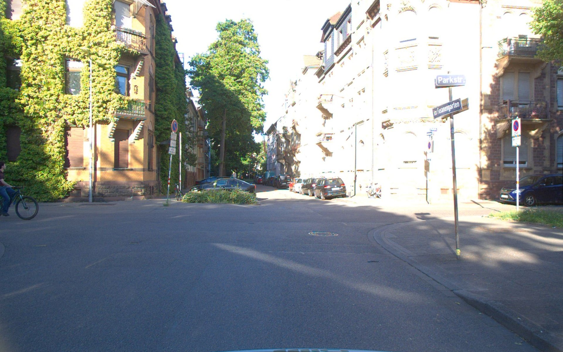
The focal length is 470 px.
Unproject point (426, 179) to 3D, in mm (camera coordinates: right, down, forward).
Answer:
(8261, 376, 27911)

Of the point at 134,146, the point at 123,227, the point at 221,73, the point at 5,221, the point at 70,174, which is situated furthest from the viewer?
the point at 221,73

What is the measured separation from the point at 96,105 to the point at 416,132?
59.0ft

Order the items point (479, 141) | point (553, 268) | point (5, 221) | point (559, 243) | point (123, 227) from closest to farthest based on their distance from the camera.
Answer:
point (553, 268) → point (559, 243) → point (123, 227) → point (5, 221) → point (479, 141)

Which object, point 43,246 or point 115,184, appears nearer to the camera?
point 43,246

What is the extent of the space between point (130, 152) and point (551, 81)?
83.9ft

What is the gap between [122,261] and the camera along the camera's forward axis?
816 centimetres

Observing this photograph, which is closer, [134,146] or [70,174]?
[70,174]

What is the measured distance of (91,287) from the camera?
6.30m

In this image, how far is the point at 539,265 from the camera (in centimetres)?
754

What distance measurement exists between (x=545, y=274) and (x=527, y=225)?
688 centimetres

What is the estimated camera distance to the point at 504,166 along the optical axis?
2842cm

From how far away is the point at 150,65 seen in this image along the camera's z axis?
1131 inches

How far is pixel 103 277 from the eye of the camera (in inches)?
274

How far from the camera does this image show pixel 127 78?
26.4 meters

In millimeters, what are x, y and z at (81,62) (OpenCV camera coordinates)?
(-10658, -5506, 24705)

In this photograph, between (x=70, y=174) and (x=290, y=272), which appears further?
(x=70, y=174)

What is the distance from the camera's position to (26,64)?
24276 mm

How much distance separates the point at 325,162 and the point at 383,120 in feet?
70.1

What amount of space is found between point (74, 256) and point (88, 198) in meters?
17.1

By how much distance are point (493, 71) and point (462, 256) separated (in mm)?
22881

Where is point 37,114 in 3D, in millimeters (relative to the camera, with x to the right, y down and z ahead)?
(-12729, -2845, 24240)

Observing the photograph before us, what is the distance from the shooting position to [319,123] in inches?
2077
